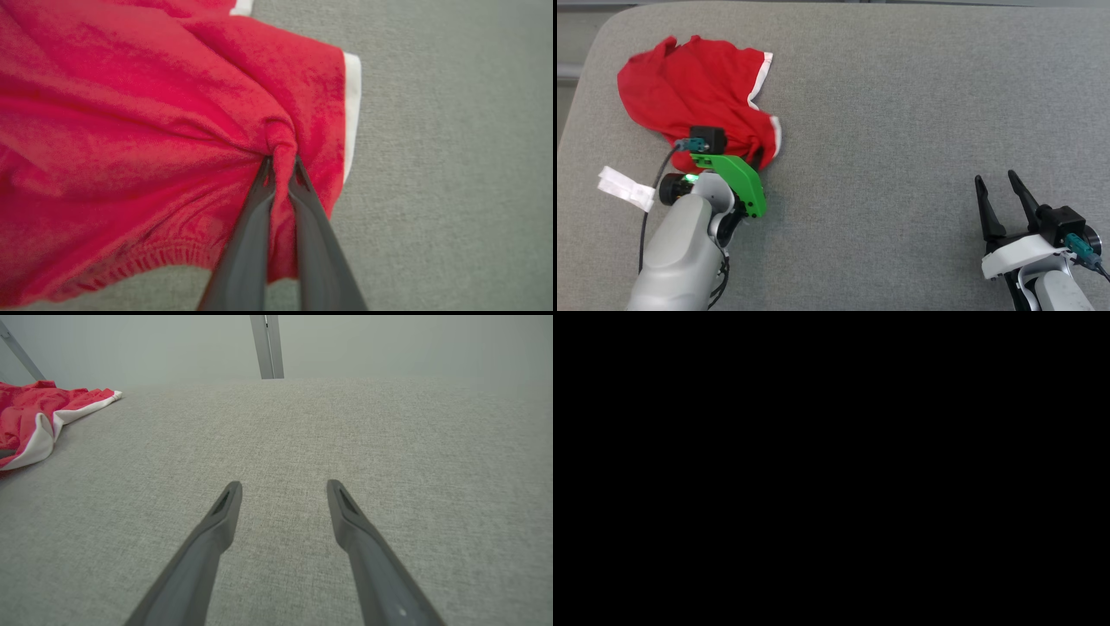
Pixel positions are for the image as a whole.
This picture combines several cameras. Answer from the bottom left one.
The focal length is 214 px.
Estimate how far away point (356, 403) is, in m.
0.225
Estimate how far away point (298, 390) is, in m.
0.271
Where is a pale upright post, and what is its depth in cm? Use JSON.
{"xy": [267, 344], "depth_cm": 57.9}
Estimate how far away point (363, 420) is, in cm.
20.0
